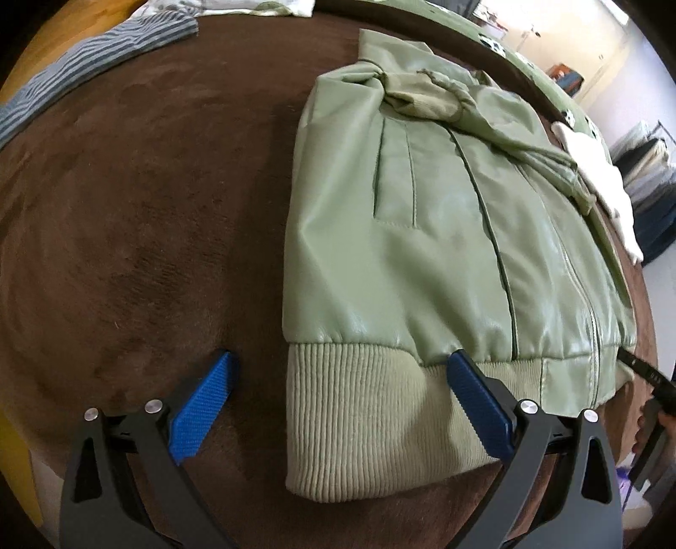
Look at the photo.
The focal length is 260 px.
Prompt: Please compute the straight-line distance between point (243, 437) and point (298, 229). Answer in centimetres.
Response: ~9 centimeters

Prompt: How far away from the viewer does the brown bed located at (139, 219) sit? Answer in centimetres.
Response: ~11 centimeters

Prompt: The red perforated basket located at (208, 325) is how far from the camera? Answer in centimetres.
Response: no red perforated basket in view

